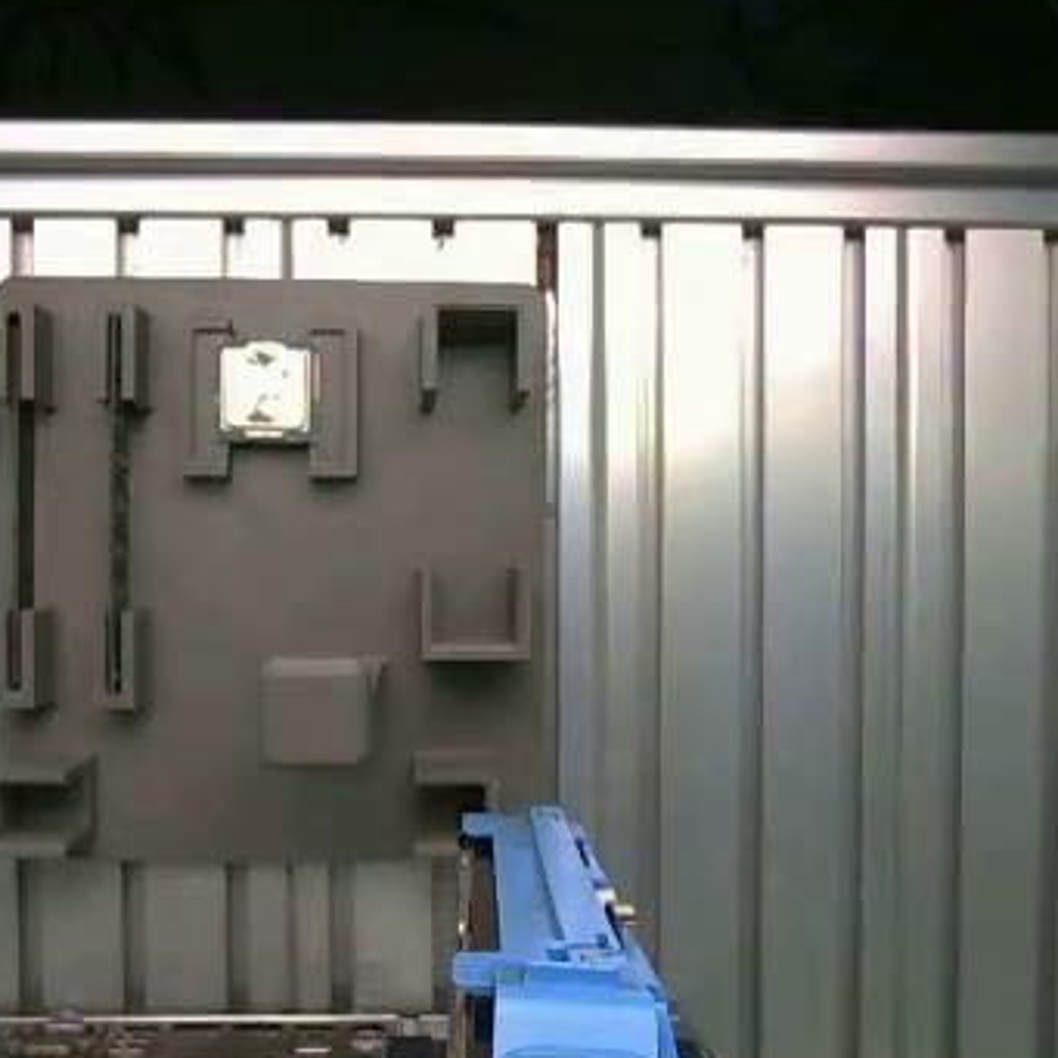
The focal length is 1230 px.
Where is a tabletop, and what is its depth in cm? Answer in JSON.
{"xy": [978, 637], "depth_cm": 48.4}
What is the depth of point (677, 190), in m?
0.473
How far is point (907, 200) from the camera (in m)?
0.475
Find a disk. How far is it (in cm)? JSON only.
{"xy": [563, 1022], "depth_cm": 12.8}
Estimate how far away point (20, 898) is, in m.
0.470
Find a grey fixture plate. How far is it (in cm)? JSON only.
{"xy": [265, 572], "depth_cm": 46.0}
